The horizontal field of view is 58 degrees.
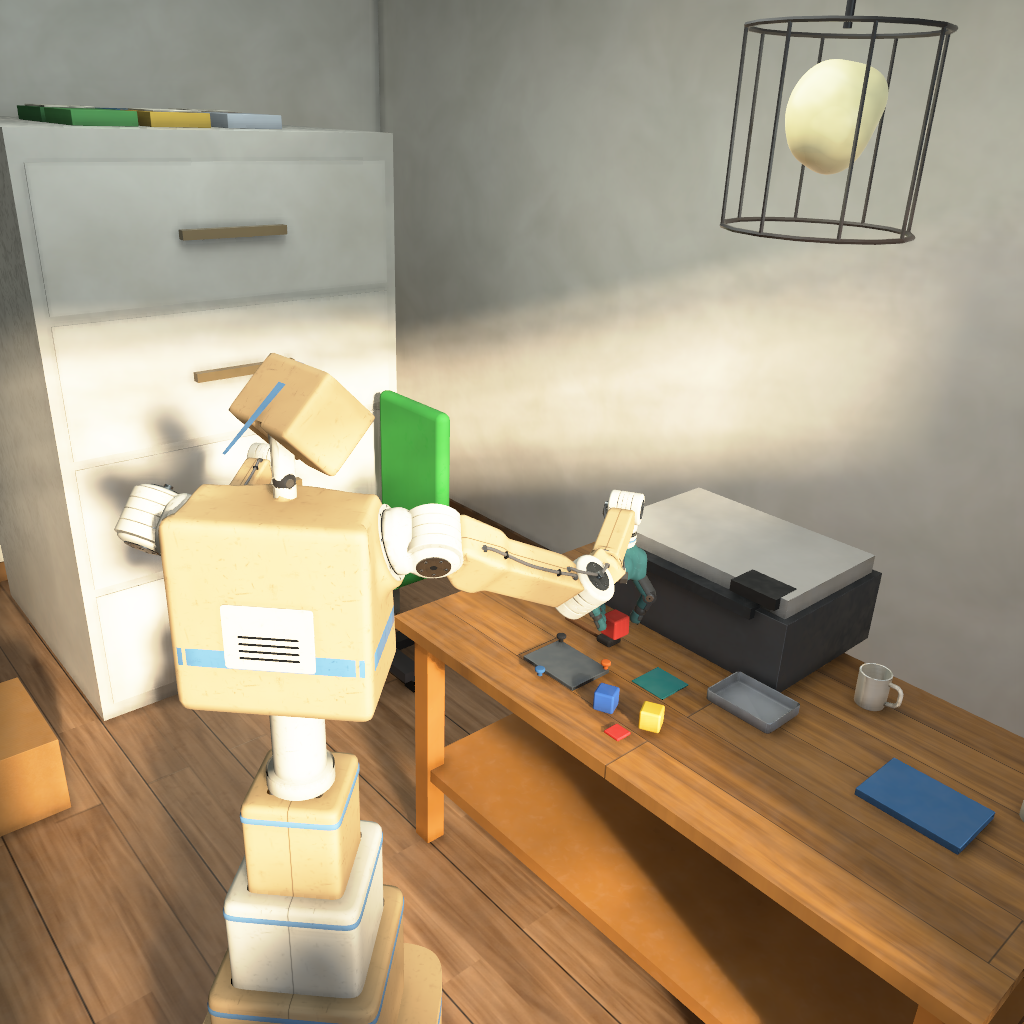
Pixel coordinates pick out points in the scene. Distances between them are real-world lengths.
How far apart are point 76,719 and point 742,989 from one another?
2.421 meters

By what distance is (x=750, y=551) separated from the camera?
94.50 inches

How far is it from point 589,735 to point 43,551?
7.569ft

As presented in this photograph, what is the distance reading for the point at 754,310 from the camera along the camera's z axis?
3.280m

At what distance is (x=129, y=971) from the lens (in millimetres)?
2341

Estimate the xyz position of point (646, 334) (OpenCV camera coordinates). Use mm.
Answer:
(539, -711, 3684)

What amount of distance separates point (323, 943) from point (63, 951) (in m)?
1.112

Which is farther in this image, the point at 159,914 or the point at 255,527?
the point at 159,914

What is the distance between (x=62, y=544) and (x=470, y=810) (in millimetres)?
1669

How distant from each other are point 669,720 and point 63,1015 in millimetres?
1627

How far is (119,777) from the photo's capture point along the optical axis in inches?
118.25

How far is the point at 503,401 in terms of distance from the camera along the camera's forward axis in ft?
14.652

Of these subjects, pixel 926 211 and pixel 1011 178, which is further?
pixel 926 211

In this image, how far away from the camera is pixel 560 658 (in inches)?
91.94

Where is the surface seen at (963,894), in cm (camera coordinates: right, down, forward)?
(82.6, 69.9, 168.2)

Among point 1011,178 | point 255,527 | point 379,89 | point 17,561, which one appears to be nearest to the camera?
point 255,527

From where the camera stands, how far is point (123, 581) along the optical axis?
10.303 ft

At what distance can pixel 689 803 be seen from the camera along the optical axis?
187.8 centimetres

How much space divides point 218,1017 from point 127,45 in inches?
145.63

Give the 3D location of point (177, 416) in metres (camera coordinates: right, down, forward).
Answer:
(-1.119, -0.319, 3.076)

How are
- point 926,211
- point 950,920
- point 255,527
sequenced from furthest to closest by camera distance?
point 926,211 > point 950,920 > point 255,527

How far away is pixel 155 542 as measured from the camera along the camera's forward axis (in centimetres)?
152.0

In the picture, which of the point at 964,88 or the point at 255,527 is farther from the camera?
the point at 964,88
